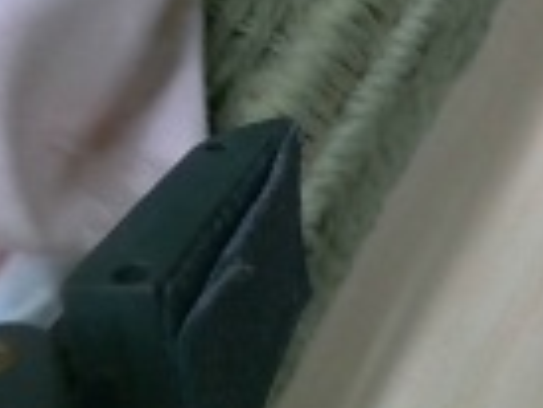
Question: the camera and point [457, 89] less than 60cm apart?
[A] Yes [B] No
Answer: [A]

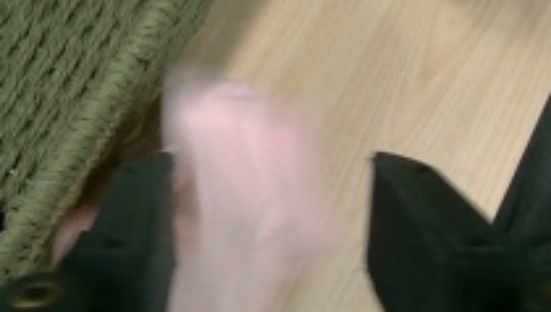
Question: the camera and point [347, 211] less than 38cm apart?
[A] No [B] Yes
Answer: [B]

